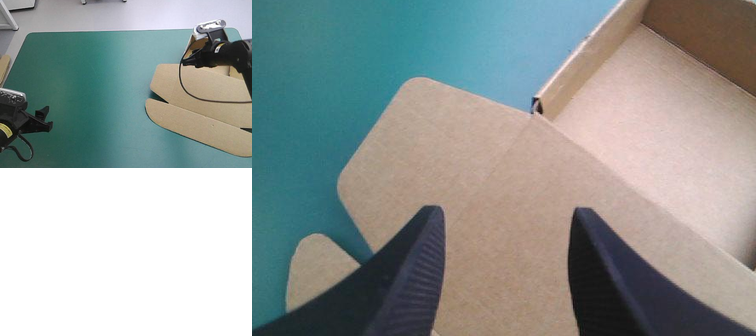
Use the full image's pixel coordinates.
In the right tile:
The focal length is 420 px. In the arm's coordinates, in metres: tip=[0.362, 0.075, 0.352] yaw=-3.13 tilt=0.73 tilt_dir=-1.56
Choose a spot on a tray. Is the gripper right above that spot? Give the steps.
Tray: pixel (674, 112)
Going straight down, the gripper lands at: (500, 270)
Offset right in the image: about 0.174 m
Offset up in the image: about 0.155 m
Image right, in the arm's axes = (cos(yaw), sin(yaw)) = (cos(-3.13), sin(-3.13)) = (-1.000, -0.012)
Image up, in the arm's axes = (-sin(yaw), cos(yaw)) = (0.012, -1.000)
Move = offset right * image right + offset up * image up = 0.174 * (-1.000, -0.012) + 0.155 * (0.012, -1.000) = (-0.172, -0.157) m
Goal = tip + move = (0.362, 0.075) + (-0.172, -0.157) = (0.190, -0.082) m
Distance to move = sqrt((-0.172)^2 + (-0.157)^2) = 0.233 m
Lined up (within 0.02 m)? 0.233 >= 0.02, so no
